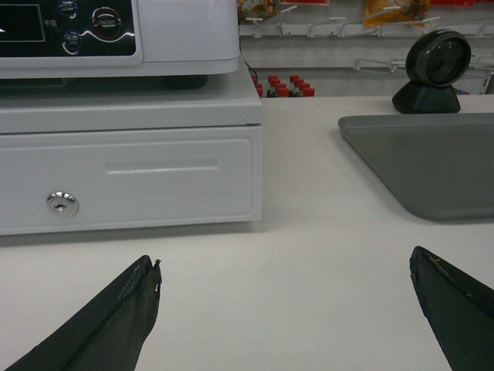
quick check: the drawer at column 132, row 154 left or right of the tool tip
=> Left.
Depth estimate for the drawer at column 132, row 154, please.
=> Approximately 21.6 centimeters.
